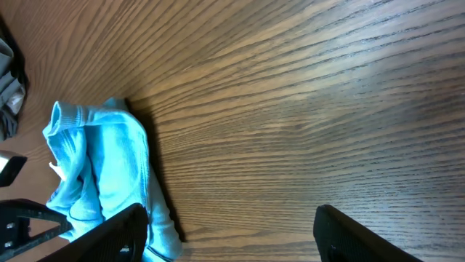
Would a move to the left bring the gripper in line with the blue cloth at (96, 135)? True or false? true
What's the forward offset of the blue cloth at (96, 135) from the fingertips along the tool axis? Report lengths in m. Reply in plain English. Roughly 0.164 m ahead of the tips.
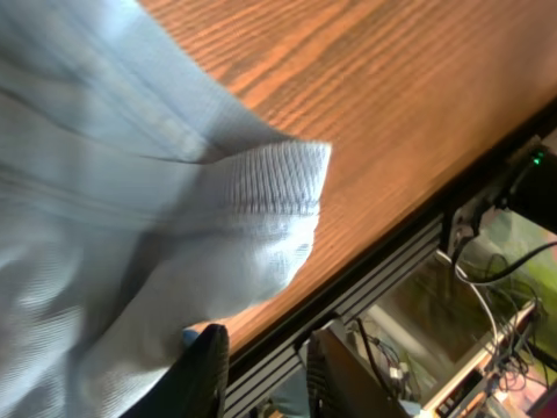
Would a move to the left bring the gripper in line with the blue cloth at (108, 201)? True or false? true
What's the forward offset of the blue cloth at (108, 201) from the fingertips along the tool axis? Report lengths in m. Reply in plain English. Roughly 0.076 m ahead of the tips.
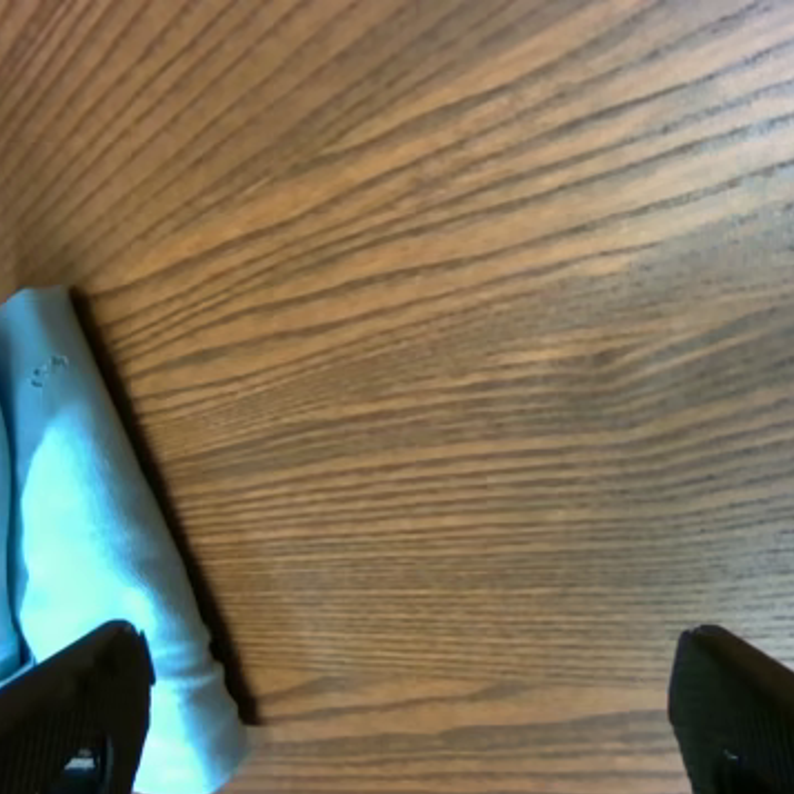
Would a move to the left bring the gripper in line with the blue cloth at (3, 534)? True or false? true
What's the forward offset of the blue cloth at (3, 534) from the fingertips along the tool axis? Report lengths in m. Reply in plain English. Roughly 0.146 m ahead of the tips.
